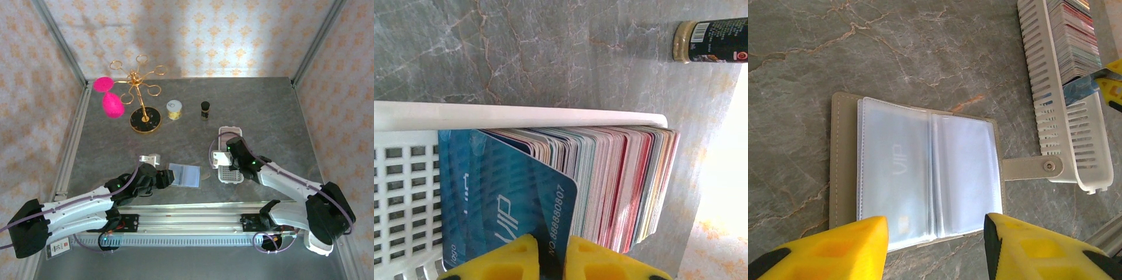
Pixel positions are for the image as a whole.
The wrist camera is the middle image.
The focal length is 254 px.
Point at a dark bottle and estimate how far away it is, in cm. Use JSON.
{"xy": [713, 39], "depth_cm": 21.9}
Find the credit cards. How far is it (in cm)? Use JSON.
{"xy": [616, 187], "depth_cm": 13.5}
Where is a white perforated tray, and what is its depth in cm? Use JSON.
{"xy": [389, 194], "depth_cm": 10.9}
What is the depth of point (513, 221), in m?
0.094
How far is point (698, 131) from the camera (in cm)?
37.8
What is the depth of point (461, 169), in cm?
10.9
